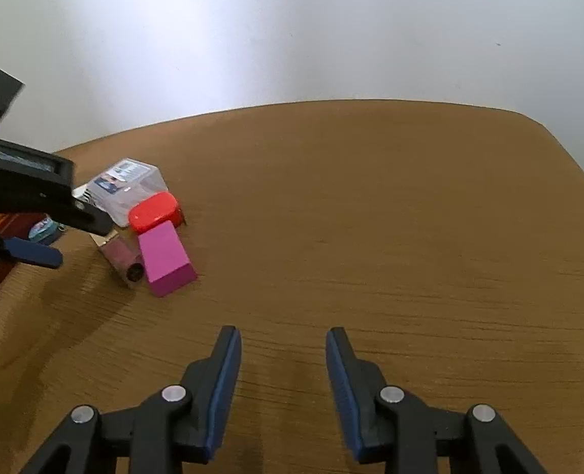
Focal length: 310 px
The depth of the point at (56, 412) is 12.8 cm.
The depth of the point at (335, 472) is 10.0 cm.
The depth of the point at (201, 252) is 21.4 cm.
The depth of the point at (414, 295) is 15.5 cm.
The depth of the point at (408, 132) is 29.7 cm.
The depth of the point at (477, 274) is 15.4 cm.
The scene depth at the point at (522, 414) is 9.4 cm.
The actual distance between the point at (522, 414) and the point at (201, 252) is close to 21.5 cm.
